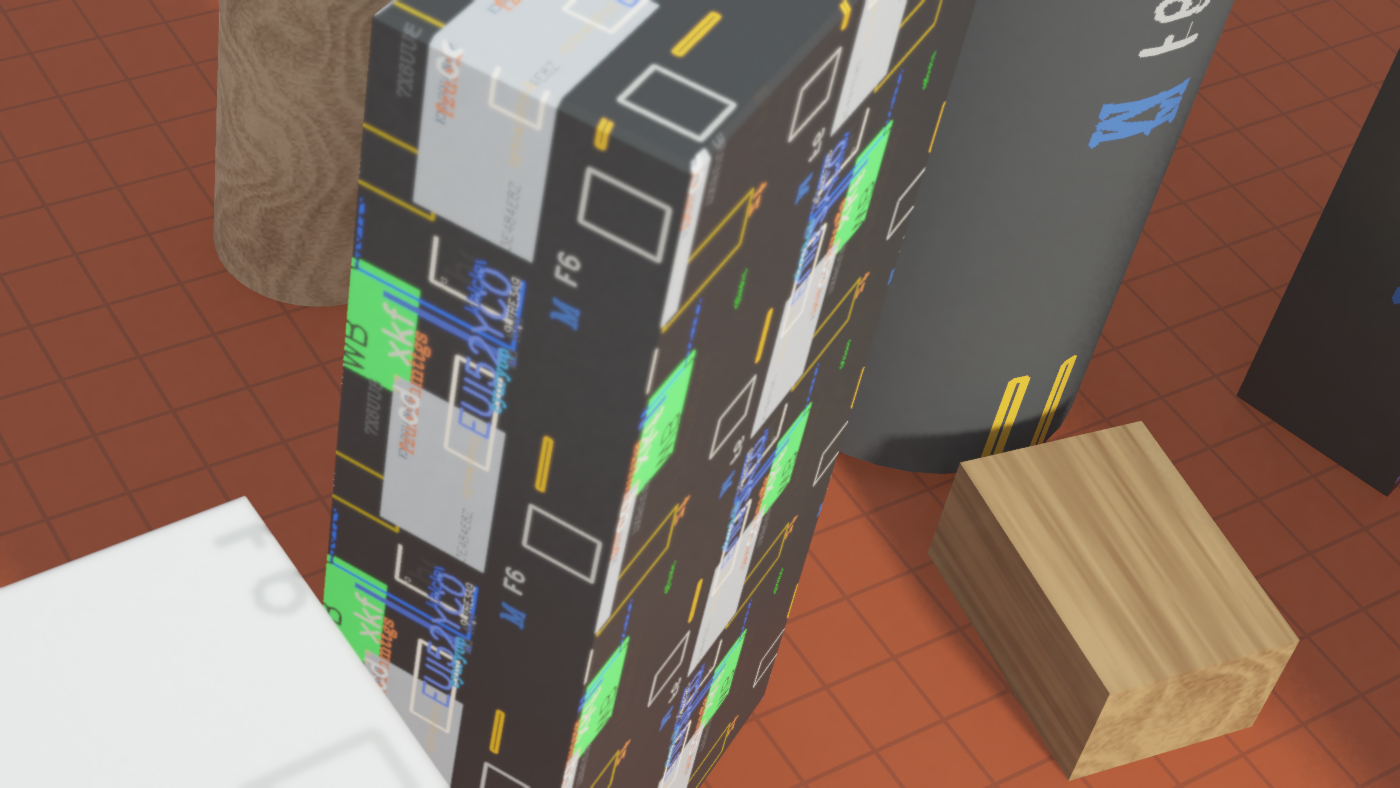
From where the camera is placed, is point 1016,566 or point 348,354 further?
point 1016,566

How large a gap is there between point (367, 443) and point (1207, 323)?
0.268m

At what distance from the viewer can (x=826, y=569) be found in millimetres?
440

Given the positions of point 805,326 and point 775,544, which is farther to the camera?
point 775,544

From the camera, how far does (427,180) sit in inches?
9.89

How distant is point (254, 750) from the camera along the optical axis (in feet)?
0.474

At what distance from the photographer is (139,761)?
0.142 m

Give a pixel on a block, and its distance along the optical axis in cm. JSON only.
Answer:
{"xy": [1108, 598], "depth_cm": 41.2}

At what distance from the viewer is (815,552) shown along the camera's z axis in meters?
0.442

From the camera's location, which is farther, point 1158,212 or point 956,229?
point 1158,212

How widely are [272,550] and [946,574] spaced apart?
0.973ft

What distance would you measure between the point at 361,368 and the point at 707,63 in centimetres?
6.0

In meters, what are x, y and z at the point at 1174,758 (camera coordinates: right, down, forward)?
(0.084, 0.065, 0.423)

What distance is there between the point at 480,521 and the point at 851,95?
6.6 cm

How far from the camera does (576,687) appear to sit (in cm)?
29.2

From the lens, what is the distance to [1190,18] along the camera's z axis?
385 millimetres

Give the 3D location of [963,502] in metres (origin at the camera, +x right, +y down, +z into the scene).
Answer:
(0.048, 0.020, 0.431)

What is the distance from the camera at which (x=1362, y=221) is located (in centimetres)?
44.9
